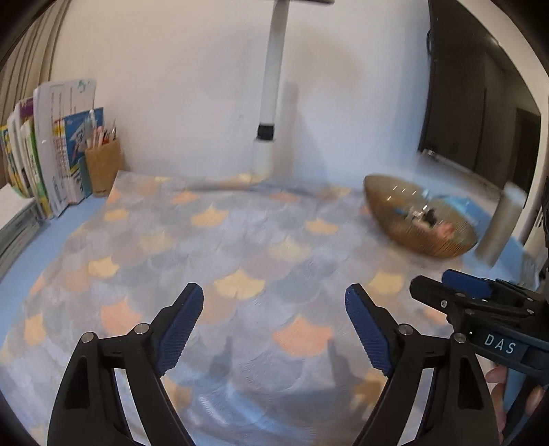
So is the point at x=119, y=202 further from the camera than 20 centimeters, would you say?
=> Yes
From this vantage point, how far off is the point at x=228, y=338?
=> 17.3 centimeters
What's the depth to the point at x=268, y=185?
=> 39.0 centimeters
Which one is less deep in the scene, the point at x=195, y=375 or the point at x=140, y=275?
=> The point at x=195, y=375
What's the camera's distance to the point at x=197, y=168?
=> 46.1 centimeters
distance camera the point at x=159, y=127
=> 40.0 centimeters
